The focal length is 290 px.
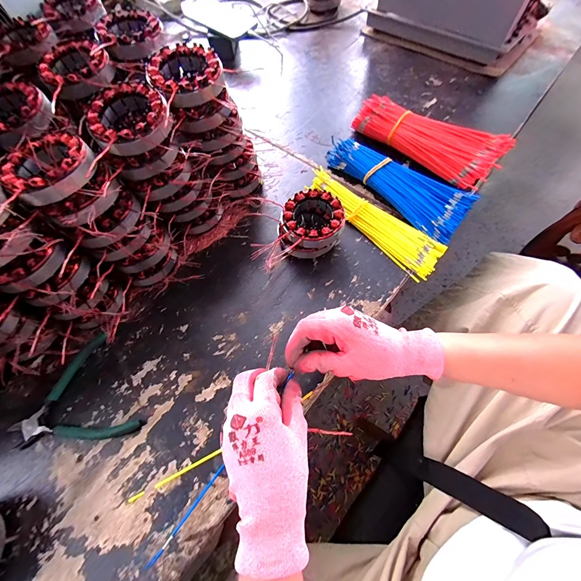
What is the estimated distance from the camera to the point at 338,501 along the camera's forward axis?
755mm

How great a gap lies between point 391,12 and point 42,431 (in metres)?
1.007

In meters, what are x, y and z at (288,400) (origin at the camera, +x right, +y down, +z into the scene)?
(-0.002, 0.108, 0.281)

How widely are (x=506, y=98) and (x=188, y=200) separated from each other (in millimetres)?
671

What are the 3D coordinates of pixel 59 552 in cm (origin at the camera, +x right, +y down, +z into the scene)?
(-23.7, 26.8, 29.5)

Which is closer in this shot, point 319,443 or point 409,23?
point 409,23

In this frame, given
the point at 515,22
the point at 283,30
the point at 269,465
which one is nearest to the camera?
the point at 269,465

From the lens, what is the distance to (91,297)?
14.31 inches

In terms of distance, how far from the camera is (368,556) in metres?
0.404

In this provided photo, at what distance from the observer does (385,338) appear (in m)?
0.278

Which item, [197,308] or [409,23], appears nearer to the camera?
[197,308]

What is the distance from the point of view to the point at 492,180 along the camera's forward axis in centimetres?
116.5

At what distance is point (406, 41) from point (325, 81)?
0.757 feet

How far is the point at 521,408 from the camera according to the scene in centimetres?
36.6

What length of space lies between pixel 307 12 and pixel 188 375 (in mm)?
960

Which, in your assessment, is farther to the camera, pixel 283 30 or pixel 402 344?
pixel 283 30

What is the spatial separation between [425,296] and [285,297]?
75.7 cm

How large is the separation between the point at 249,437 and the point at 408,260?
31.9 centimetres

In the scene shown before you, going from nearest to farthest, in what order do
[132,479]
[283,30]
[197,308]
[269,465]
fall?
1. [269,465]
2. [132,479]
3. [197,308]
4. [283,30]

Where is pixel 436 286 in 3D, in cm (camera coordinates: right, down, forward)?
(51.7, -1.5, 101.6)

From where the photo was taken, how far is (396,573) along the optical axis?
0.335 metres

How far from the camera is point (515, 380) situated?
0.288 m

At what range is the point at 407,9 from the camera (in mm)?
630
